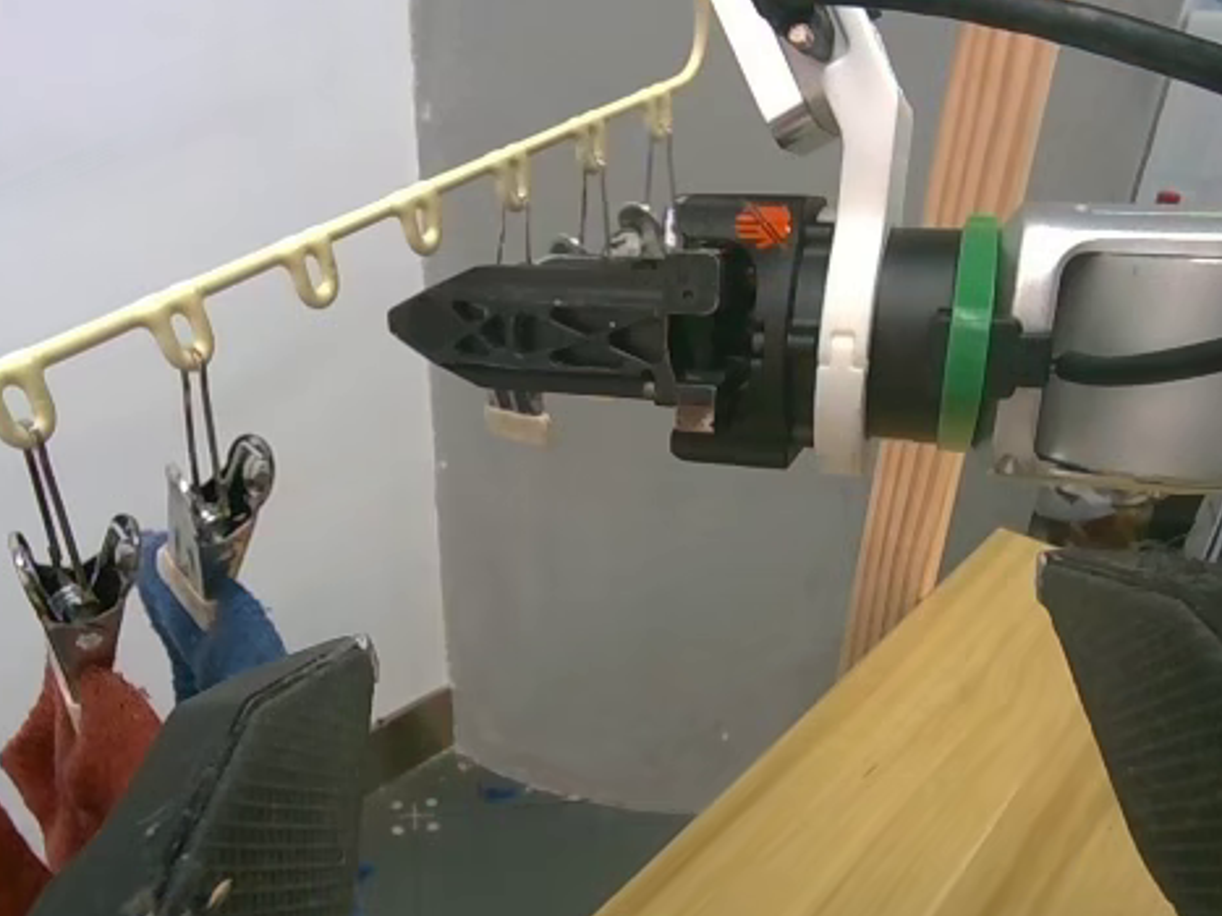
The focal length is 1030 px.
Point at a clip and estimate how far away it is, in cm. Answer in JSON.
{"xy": [208, 511], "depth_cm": 19.8}
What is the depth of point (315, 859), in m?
0.086
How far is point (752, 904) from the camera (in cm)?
37.6
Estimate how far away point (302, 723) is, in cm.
8.7
